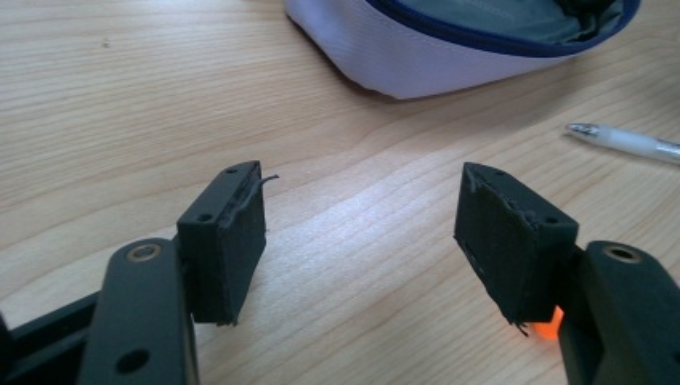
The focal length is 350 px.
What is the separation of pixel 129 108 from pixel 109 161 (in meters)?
0.025

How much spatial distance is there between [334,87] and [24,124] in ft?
0.398

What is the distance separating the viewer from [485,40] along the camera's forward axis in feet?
0.469

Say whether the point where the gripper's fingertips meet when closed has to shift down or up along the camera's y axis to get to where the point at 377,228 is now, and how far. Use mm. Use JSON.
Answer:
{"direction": "down", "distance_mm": 19}

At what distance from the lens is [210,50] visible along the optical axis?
0.162m

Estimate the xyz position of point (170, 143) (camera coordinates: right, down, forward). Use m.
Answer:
(-0.064, -0.019, 0.132)

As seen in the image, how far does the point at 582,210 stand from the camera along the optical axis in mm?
169

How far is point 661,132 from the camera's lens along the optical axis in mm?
224

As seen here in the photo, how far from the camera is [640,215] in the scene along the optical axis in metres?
0.177

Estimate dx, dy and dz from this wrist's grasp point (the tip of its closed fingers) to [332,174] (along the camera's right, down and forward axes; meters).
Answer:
(-0.008, -0.003, 0.035)

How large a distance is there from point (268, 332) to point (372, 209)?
0.197 ft

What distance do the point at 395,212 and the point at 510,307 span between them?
6.5 centimetres

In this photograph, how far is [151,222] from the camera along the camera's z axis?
4.52 inches

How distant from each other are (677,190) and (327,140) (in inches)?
7.99

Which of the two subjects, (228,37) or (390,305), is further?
(228,37)

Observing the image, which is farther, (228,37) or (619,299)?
(228,37)

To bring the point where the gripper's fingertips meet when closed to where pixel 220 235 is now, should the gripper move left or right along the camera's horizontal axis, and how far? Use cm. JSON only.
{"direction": "left", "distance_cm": 2.9}

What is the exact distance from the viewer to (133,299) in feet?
0.187

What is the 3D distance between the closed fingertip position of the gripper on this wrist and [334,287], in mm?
39

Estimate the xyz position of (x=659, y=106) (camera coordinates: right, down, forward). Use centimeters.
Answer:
(22.4, -6.0, 24.2)

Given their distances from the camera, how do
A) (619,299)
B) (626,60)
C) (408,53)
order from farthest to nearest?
(626,60) > (408,53) > (619,299)

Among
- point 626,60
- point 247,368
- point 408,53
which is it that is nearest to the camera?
point 247,368

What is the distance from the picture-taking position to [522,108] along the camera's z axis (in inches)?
7.86

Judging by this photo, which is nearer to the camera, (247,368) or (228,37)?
(247,368)

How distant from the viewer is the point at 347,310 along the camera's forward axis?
4.57 inches

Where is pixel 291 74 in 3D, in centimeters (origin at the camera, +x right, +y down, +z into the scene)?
(-2.4, -5.7, 16.7)

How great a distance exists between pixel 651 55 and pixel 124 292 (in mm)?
390
